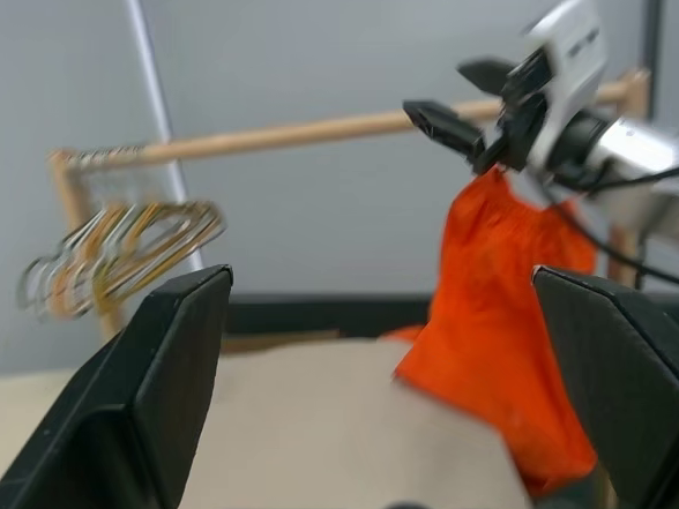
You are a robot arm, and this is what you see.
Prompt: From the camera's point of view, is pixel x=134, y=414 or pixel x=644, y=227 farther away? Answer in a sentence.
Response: I'd go with pixel x=644, y=227.

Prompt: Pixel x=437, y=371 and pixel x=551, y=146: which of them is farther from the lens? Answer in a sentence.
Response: Pixel x=437, y=371 is deeper.

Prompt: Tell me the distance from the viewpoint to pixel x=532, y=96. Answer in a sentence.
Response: Pixel x=532, y=96 sits about 31.8 cm away.

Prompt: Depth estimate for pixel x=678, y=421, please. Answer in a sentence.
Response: Its depth is about 6.2 cm.

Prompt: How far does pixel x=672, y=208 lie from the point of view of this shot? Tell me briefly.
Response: Estimated at 29.7 cm.

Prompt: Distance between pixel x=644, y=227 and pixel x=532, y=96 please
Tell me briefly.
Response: Around 12.4 cm.

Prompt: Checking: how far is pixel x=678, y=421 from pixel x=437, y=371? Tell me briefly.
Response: Roughly 48.5 cm.

